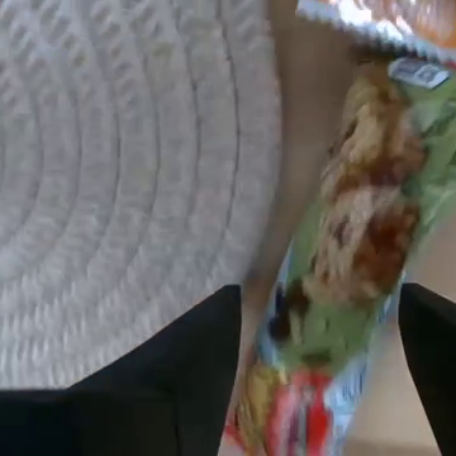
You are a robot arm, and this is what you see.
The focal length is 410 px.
Which way should the wrist camera pan, left or right, to bring the orange-wrapped bar at (426, 23) to the middle of the image?

right

The orange-wrapped bar at (426, 23) would vanish from the frame earliest under a pan in which direction, right or left?

left

From which side should air be blown at the green-wrapped granola bar at (367, 234) to move it away from the photo's middle, left or right?

left

